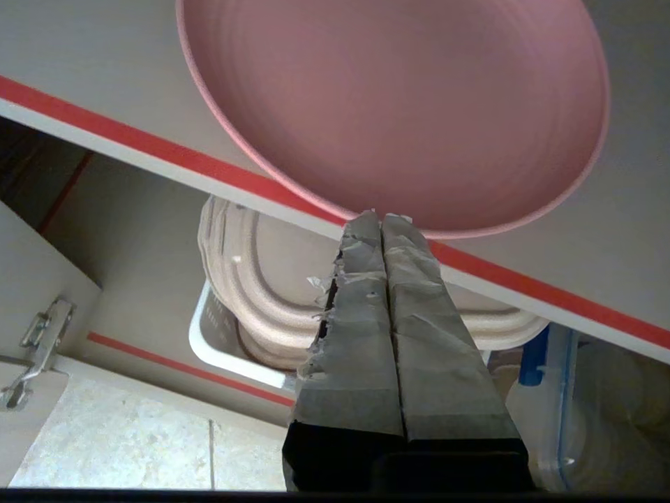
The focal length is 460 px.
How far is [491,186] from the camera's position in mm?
202

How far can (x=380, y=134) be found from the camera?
202 mm

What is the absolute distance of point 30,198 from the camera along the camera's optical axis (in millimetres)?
569

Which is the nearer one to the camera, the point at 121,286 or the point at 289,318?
the point at 289,318

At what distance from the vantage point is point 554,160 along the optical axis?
8.11 inches

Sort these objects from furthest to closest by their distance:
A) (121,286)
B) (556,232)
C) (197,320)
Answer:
(121,286) > (197,320) > (556,232)

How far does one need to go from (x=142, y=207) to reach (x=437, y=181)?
50.3cm

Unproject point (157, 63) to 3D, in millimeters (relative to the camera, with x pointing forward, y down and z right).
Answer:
(191, -78, -74)

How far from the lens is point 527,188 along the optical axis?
7.86 inches

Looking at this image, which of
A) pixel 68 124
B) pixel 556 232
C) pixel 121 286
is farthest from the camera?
pixel 121 286

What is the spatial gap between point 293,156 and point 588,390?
1.270 feet

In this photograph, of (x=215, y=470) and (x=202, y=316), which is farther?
(x=215, y=470)

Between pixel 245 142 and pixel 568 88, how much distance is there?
16.5cm

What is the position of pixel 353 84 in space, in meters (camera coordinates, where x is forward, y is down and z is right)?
(0.207, -0.076, 0.009)

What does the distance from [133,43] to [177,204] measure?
44.2 cm

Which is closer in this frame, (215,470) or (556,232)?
(556,232)

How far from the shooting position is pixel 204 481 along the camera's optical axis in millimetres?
586

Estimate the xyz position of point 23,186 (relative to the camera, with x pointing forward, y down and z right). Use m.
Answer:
(0.571, -0.082, -0.390)

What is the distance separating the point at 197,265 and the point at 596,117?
495 mm

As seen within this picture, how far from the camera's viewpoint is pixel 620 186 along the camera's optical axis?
0.230 metres

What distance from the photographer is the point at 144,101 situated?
185 mm

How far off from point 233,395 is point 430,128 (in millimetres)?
447

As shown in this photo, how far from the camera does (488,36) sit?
0.233 meters
